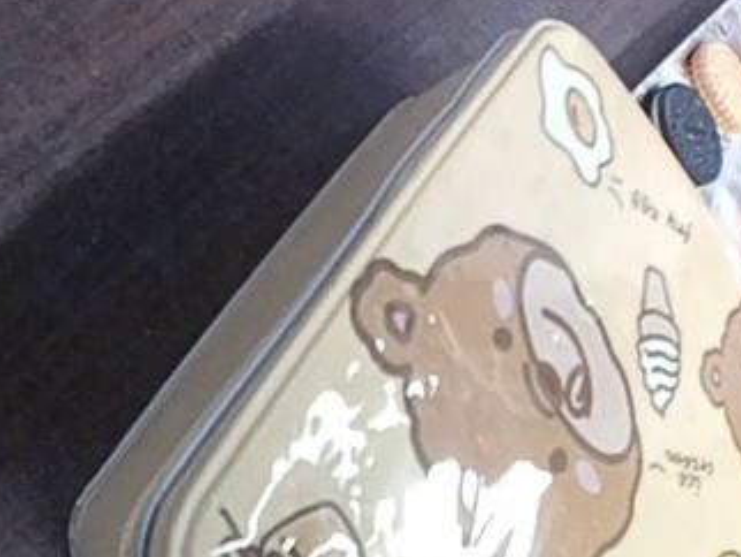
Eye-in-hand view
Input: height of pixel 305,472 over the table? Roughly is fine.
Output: Around 7 centimetres.
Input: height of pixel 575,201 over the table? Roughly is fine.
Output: Around 6 centimetres.
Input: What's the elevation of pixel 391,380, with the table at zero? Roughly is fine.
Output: Around 6 centimetres.
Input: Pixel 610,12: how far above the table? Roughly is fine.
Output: Around 0 centimetres.
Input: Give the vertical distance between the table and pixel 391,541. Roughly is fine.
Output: Around 6 centimetres.
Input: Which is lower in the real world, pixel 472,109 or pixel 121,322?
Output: Pixel 121,322.
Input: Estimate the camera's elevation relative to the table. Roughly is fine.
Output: Around 17 centimetres.
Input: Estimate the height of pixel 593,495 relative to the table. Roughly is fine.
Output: Around 6 centimetres.
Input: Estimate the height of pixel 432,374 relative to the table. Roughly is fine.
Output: Around 6 centimetres.
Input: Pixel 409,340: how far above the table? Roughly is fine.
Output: Around 6 centimetres.
